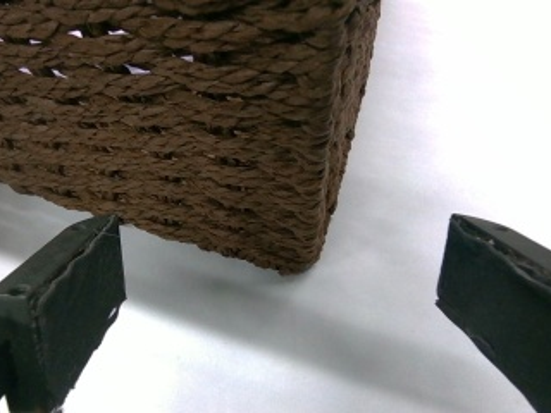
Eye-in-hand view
### how far away is point 390,50 from the camera in this shot
Roughly 0.242 metres

### Looking at this photo, is point 488,351 or point 477,369 farther from where the picture was taken?
Point 477,369

### Which is closer to where the photo was taken from, point 517,341 or point 143,360?
Point 517,341

